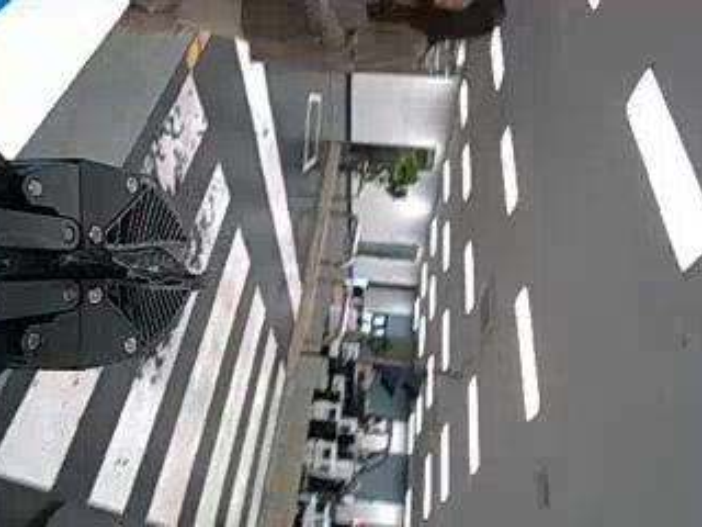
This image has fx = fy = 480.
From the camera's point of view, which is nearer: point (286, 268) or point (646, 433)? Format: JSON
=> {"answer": "point (646, 433)"}
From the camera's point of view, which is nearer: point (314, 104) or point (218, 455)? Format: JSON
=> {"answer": "point (218, 455)"}
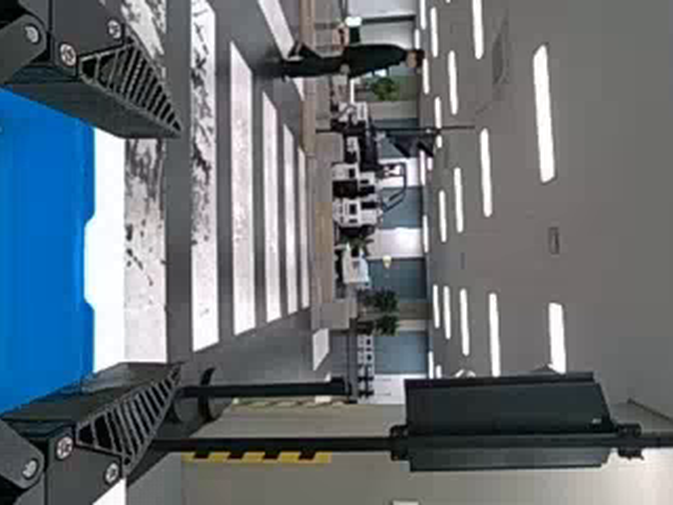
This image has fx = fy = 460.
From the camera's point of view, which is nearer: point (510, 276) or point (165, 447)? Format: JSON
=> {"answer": "point (165, 447)"}
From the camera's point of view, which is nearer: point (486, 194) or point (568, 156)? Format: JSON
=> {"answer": "point (568, 156)"}
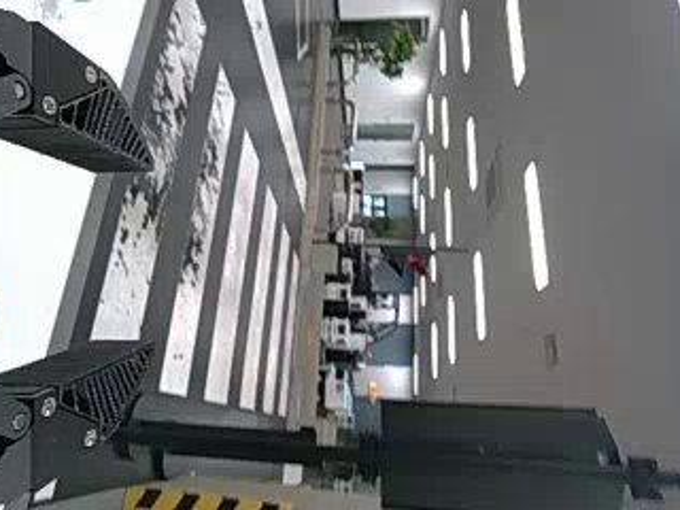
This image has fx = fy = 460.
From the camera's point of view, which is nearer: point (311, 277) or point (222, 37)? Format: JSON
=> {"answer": "point (222, 37)"}
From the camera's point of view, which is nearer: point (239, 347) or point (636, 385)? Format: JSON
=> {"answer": "point (636, 385)"}
